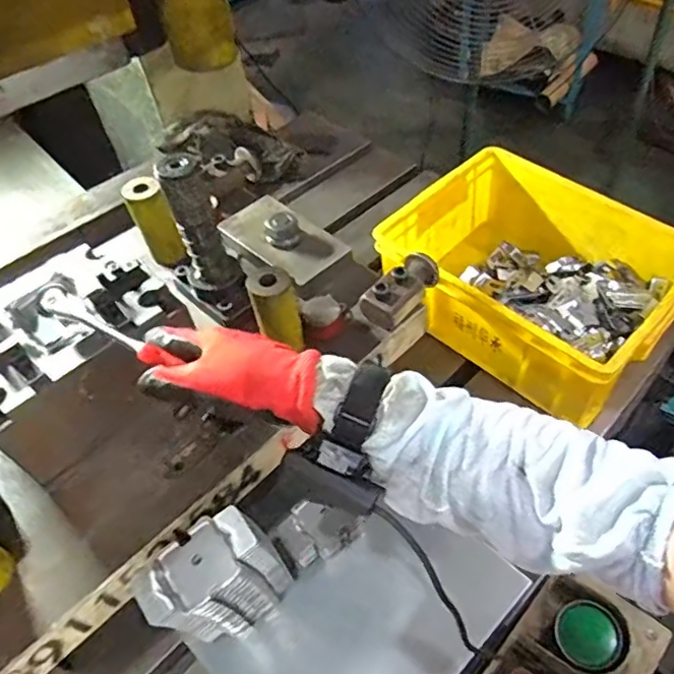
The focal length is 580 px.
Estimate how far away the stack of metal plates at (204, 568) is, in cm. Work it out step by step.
Endpoints: (150, 625), (261, 529)
True size ≈ 12.6 cm
Apparent size = √((261 - 150)² + (625 - 529)²) = 147 px
Distance from the camera = focal length × true size / apparent size = 580 × 12.6 / 147 = 49.7 cm
